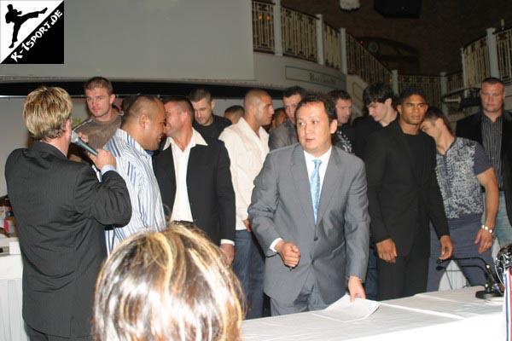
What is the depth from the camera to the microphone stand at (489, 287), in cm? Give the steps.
Opposite edges: (449, 258), (502, 295)
Physical size across the view ≈ 27.1 cm
Size in pixels = sqrt((502 - 449)^2 + (295 - 258)^2) = 65 px
Focal length ≈ 590 px
Distance from the camera = focal length * physical size / size in pixels = 590 * 27.1 / 65 = 246.0 cm
